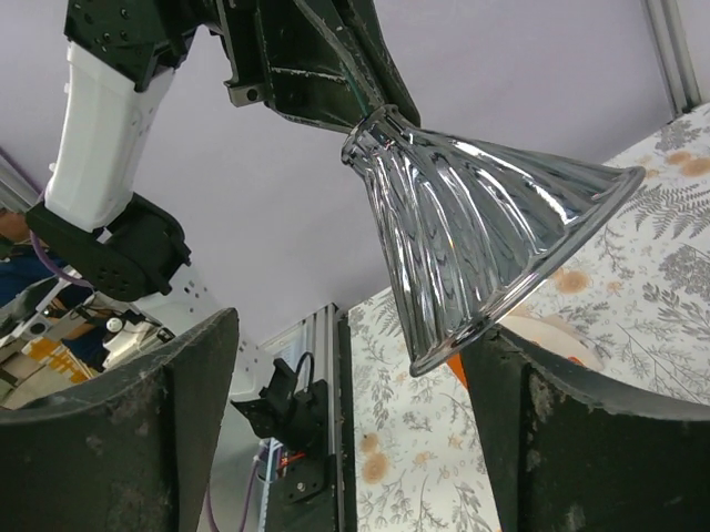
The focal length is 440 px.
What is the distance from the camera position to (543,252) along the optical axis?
11.2 cm

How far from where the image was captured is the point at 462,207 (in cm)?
13.1

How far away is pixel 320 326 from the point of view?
87.7cm

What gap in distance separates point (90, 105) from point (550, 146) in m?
0.71

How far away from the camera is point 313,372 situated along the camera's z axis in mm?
774

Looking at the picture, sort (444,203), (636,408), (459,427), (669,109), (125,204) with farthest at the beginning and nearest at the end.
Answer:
(669,109)
(459,427)
(125,204)
(444,203)
(636,408)

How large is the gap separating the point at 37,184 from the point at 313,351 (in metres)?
0.57

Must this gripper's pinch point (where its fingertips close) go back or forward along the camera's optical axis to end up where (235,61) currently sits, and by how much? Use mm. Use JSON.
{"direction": "forward", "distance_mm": 68}

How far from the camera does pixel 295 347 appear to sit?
0.87 m

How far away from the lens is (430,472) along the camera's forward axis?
0.50 m

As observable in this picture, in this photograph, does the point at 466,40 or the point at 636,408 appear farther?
the point at 466,40

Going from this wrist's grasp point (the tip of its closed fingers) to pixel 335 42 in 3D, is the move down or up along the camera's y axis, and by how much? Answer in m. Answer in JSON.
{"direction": "up", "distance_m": 0.110}

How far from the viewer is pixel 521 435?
0.308 ft

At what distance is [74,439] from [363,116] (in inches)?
6.33

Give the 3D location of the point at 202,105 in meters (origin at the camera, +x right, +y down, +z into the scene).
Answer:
(-0.244, -0.263, 0.701)

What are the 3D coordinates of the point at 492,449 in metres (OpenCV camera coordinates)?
(0.037, 0.048, 0.114)

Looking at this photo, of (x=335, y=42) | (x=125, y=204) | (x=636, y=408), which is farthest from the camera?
(x=125, y=204)

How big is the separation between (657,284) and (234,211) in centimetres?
65.8

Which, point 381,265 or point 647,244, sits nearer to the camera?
point 647,244

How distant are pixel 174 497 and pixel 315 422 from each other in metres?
0.58

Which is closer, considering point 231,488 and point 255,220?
point 231,488

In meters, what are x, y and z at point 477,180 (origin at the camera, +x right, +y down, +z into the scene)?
(0.037, -0.026, 0.130)

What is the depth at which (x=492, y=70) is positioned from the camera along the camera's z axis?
698 mm

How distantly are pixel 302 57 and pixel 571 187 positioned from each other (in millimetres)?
147

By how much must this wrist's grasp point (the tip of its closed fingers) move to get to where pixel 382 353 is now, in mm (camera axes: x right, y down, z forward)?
(49, 121, 557)

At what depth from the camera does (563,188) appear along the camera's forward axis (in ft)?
0.38

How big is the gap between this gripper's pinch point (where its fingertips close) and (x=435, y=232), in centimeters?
4.2
